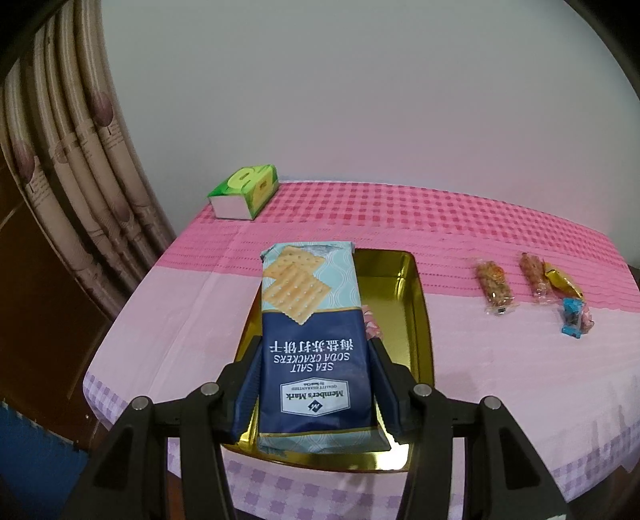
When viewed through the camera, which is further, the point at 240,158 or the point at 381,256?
the point at 240,158

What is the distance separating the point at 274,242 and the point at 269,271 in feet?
0.909

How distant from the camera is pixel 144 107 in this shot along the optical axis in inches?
18.04

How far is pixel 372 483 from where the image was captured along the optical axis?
6.24 inches

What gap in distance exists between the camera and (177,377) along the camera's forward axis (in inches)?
9.91

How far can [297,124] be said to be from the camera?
1.495 feet

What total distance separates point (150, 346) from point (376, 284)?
1.078ft

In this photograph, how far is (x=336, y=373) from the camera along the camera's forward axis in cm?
9.9

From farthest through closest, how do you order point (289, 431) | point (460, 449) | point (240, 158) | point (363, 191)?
point (240, 158) → point (363, 191) → point (460, 449) → point (289, 431)

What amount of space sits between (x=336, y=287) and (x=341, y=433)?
7.2 cm

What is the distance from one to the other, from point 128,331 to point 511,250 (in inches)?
25.89

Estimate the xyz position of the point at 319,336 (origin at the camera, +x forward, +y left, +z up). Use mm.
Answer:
(110, -2, -27)

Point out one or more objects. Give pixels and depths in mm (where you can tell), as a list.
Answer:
- gold tin (404, 304): 288 mm
- wall (380, 100): 375 mm
- curtain (68, 168)
- cracker pack (312, 320): 116 mm

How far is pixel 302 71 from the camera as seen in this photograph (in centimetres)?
36.1

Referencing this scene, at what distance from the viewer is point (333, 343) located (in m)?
0.108

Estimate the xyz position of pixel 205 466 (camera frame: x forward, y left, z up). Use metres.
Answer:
(0.043, 0.027, -0.047)

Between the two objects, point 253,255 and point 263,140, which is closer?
point 253,255

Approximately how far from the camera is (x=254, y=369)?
0.092m
